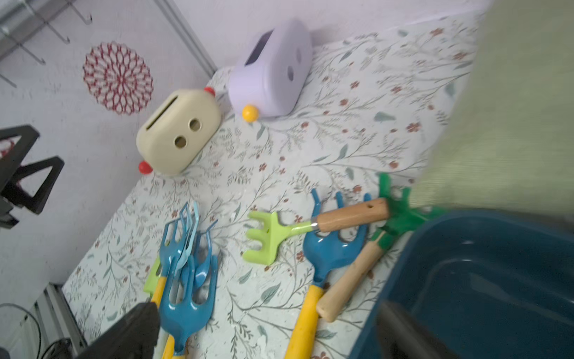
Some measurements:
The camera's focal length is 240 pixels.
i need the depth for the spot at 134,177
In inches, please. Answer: That's 25.8 in.
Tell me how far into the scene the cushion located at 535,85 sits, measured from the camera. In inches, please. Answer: 7.2 in from the camera.
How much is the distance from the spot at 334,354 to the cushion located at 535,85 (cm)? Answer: Roughly 26.4 cm in a straight line.
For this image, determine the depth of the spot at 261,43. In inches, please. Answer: The depth is 18.7 in.
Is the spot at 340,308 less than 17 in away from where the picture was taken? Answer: yes
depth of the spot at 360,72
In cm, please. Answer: That's 44.9 cm.
